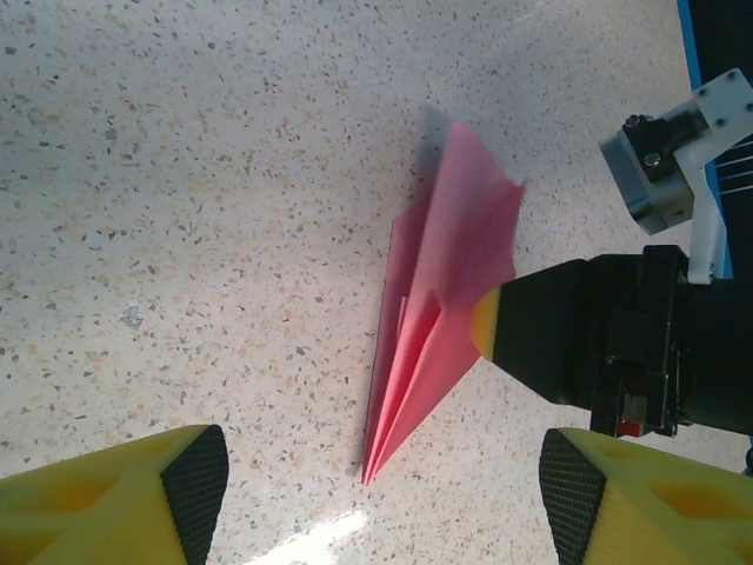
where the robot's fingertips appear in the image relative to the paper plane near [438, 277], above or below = below
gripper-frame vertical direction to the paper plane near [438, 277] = down
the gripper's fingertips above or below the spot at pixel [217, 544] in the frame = above
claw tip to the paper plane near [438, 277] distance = 182 mm
